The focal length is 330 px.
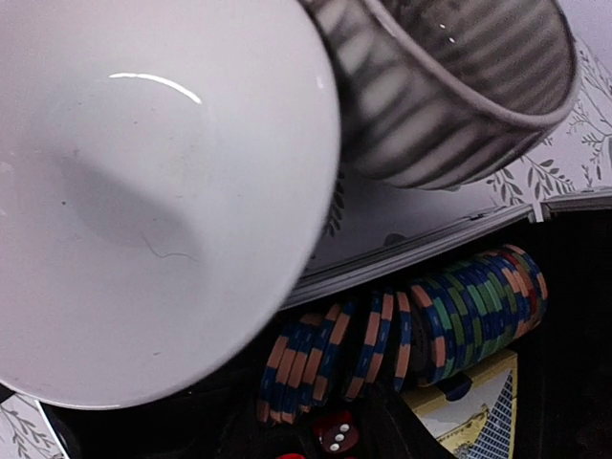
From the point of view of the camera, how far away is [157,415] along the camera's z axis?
9.5 cm

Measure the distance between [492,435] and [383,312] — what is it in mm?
94

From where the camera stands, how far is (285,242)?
0.065 metres

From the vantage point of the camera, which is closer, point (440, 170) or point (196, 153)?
point (440, 170)

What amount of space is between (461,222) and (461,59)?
0.074 m

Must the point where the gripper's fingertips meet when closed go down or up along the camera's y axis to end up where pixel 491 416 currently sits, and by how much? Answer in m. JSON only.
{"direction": "down", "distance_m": 0.028}

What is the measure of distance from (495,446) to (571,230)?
0.102 m

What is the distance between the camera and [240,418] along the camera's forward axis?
0.230 ft

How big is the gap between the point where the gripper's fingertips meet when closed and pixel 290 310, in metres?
0.028

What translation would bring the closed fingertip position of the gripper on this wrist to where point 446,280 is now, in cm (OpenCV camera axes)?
(4.4, -3.5, 0.7)

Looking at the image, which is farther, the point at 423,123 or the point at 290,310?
the point at 290,310

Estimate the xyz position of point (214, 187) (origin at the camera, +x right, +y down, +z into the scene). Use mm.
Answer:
(-30, -13, 101)

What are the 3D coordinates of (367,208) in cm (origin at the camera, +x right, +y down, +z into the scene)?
(2.4, -0.8, 13.1)

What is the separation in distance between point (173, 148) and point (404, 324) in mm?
92

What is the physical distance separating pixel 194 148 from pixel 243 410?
81mm

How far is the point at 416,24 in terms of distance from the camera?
0.125 metres

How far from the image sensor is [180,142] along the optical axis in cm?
10.2

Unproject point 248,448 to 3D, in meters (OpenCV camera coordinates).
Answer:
(-0.014, 0.053, 0.065)

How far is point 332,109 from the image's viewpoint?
0.201 ft

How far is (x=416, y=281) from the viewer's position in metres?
0.100

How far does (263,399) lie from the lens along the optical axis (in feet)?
0.266

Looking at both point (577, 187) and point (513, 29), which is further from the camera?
point (577, 187)

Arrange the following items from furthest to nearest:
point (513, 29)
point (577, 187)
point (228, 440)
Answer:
point (577, 187) → point (513, 29) → point (228, 440)

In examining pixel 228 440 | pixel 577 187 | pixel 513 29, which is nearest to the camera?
pixel 228 440

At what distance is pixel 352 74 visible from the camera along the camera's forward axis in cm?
6.5

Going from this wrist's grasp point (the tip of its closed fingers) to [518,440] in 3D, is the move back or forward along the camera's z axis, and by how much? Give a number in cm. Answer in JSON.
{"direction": "forward", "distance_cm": 1.9}

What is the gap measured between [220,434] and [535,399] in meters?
0.134
